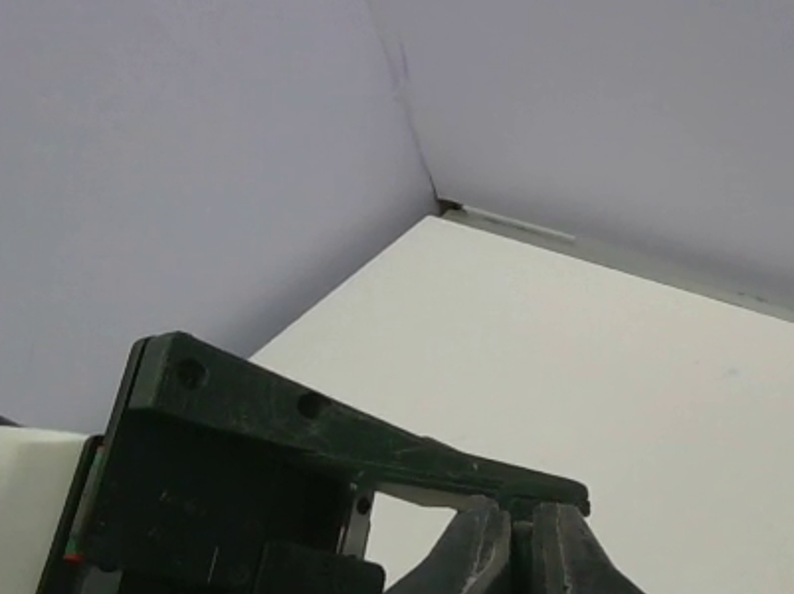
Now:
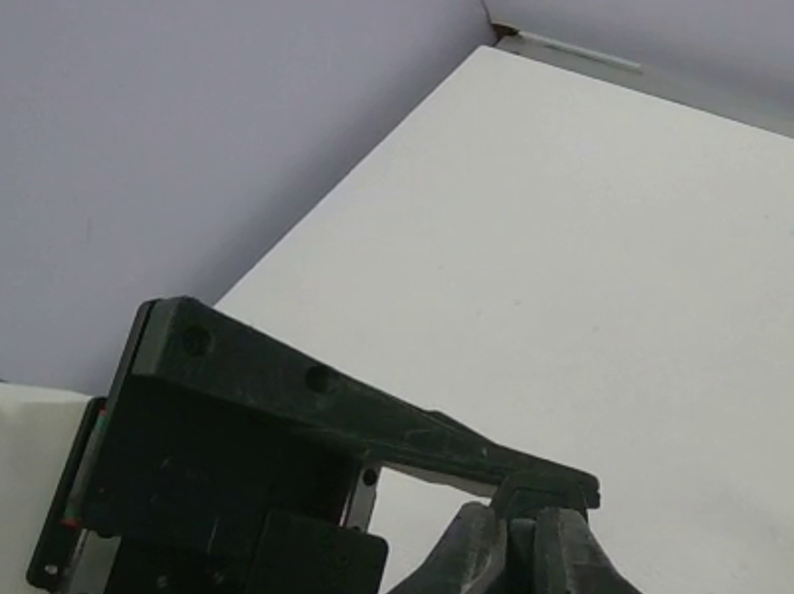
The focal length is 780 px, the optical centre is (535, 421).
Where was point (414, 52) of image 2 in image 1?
[366, 215]
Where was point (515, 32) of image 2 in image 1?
[459, 206]
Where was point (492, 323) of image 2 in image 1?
hidden
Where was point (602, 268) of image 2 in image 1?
[545, 405]
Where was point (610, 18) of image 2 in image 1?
[549, 195]
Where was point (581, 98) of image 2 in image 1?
[521, 260]
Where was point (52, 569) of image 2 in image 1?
moved
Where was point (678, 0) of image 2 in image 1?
[610, 182]
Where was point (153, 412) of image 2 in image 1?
moved
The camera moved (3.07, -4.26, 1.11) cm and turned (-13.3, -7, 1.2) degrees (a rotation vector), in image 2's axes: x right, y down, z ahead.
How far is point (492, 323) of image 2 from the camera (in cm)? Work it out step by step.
Match in image 1: hidden, so can't triangulate
Depth by eye ≈ 61.9 cm
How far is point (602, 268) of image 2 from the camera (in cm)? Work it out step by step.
Match in image 1: (545, 405)
Lens distortion: small
With the camera's turn undone = (545, 405) rotated by (13.3, 7, -1.2) degrees = (641, 217)
Shift in y = 217 - 268 = -51 px
Pixels from centre = 217 - 421 = -204 px
Depth = (focal length × move down - pixels from centre × move ahead) / shift = (780 × (-4.26) - (-204) × 1.11) / (-51) = (-3322.8 - (-226.44)) / (-51) = -3096.36 / (-51) = 60.7 cm
